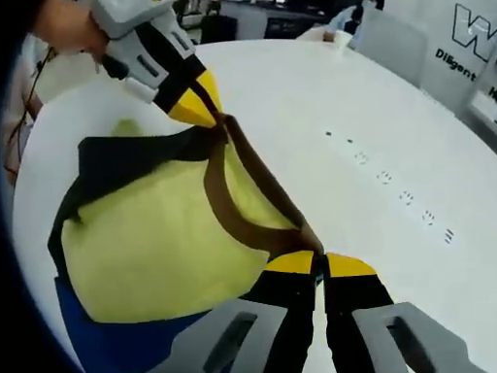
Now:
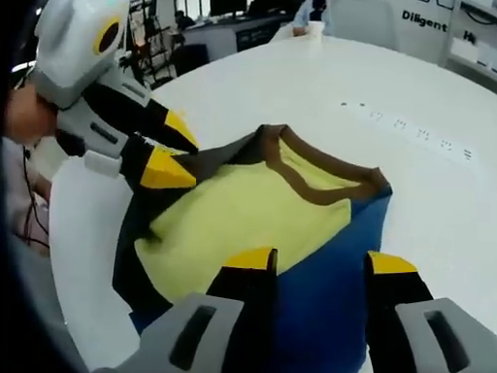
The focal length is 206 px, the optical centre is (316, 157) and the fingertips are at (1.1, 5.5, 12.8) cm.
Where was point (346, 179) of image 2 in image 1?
[282, 214]
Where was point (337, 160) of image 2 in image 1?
[280, 188]
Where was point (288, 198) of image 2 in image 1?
[208, 221]
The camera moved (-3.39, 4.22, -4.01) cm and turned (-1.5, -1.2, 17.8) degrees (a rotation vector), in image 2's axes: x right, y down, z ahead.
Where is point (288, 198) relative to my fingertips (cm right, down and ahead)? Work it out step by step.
In image 1: (208, 221)
Lens distortion: too large to triangulate
Depth ≈ 19.3 cm
Right of the camera = (x - centre x) × depth / focal length = (288 - 316) × 19.3 / 206 = -2.6 cm
Down from the camera = (y - centre y) × depth / focal length = (198 - 157) × 19.3 / 206 = 3.8 cm
Offset = (right, down, depth) - fingertips = (-2.6, 3.8, 19.3) - (1.1, 5.5, 12.8) = (-3.7, -1.7, 6.5) cm
If I closed now, would that point be between the fingertips? no
